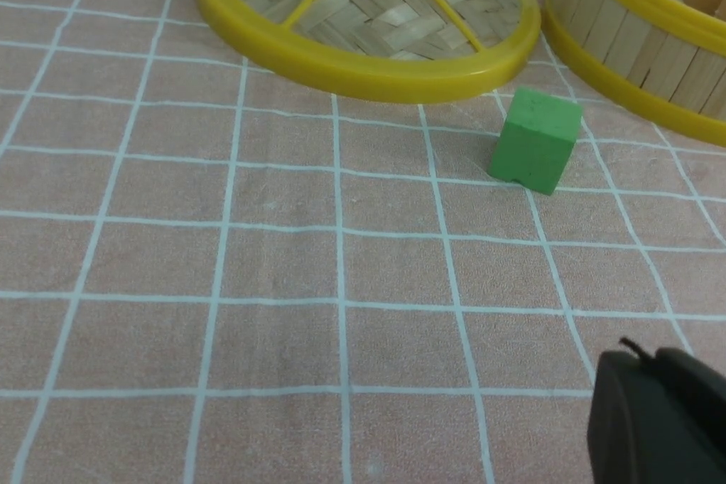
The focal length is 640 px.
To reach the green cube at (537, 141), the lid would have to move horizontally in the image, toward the right.
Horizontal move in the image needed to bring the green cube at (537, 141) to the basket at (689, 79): right.
